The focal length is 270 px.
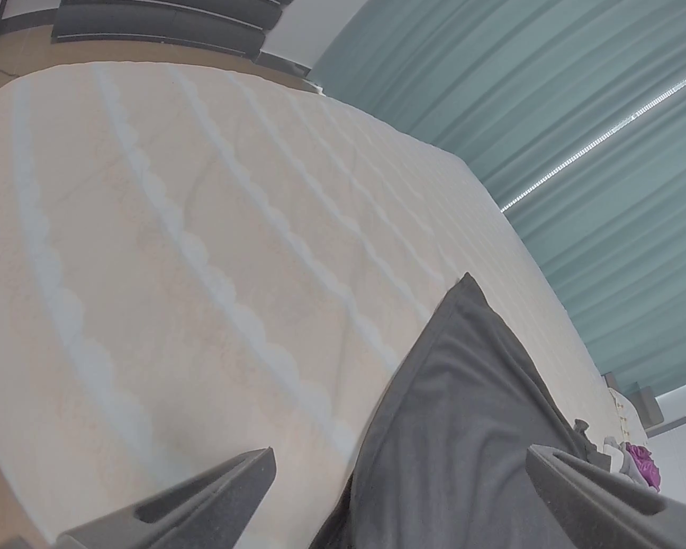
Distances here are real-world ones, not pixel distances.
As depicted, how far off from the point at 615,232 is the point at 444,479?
1.65m

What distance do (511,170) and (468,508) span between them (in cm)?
158.9

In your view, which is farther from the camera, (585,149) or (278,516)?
(585,149)

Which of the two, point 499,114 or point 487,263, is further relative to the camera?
point 499,114

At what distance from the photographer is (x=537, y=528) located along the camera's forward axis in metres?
0.16

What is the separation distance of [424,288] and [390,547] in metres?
0.24

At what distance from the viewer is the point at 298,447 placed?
0.415 ft

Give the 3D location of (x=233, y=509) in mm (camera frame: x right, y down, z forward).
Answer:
(-37, 67, 63)

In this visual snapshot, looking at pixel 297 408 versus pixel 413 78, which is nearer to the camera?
pixel 297 408

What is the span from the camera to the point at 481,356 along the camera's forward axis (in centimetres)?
26.8

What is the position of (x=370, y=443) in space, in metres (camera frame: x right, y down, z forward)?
(0.013, 0.099, 0.141)

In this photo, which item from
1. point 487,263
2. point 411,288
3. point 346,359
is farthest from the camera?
point 487,263

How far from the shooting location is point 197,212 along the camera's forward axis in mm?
178

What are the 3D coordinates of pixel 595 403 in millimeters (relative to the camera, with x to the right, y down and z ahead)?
(824, 405, 589)

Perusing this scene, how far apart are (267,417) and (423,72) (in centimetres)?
189.1

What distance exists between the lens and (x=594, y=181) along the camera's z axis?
1024 millimetres

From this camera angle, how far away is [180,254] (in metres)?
0.15

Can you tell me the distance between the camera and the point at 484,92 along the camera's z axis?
1.26 metres

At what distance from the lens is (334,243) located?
0.797ft

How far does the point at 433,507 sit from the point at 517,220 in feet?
5.15

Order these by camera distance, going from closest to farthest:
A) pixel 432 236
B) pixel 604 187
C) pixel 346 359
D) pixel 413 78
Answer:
1. pixel 346 359
2. pixel 432 236
3. pixel 604 187
4. pixel 413 78

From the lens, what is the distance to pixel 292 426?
0.13 meters

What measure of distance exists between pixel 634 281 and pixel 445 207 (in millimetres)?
1465
